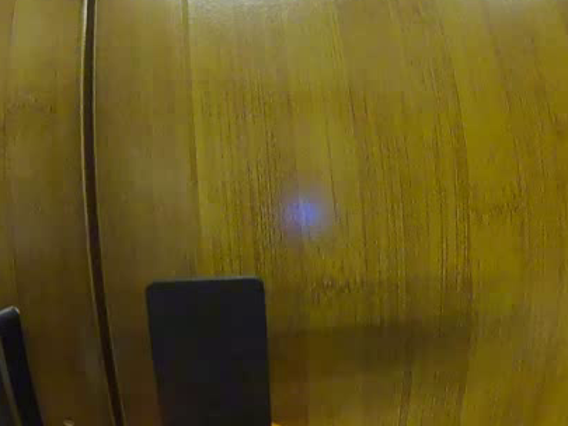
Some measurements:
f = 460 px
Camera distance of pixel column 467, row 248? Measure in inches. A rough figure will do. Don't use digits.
six inches
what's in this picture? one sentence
A close view of a yellowish-brown wood-grain surface with a dark vertical gap on the left, a faint bluish-purple light spot near the middle, and dark flat pieces, probably the gripper's fingers, sticking up from the bottom.
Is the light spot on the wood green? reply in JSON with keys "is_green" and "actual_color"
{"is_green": false, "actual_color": "bluish-purple"}
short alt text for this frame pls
Wood-grain panels, close up
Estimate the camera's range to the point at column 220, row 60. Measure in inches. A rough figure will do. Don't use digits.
six inches
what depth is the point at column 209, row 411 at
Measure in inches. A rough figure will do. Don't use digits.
four inches
